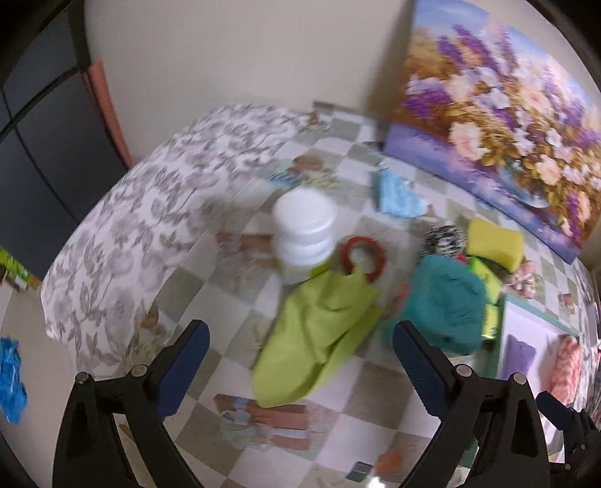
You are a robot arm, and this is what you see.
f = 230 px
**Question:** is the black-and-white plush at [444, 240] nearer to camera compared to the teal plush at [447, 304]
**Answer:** Nope.

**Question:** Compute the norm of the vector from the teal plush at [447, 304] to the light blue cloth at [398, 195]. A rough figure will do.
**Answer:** Estimated: 202 mm.

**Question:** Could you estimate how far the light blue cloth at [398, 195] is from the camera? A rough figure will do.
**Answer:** The light blue cloth at [398, 195] sits about 309 mm away.

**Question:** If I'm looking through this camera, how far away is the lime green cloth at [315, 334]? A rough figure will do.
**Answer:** The depth is 215 mm.

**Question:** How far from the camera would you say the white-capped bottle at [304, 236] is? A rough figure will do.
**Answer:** Its depth is about 176 mm.

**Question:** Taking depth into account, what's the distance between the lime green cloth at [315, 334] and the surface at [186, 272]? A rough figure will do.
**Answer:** It comes to 176 mm.

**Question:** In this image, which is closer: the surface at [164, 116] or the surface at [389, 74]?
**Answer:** The surface at [389, 74] is in front.

